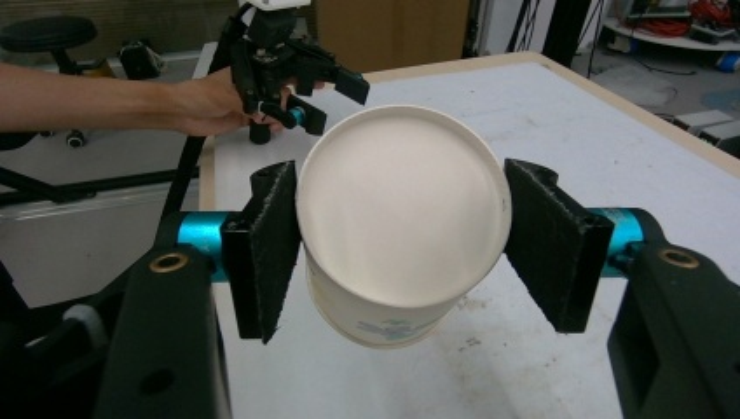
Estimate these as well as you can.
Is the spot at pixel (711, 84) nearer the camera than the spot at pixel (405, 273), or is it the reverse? the spot at pixel (405, 273)
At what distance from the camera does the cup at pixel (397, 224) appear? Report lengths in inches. ~3.9in
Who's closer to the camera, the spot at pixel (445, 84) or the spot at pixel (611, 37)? the spot at pixel (445, 84)
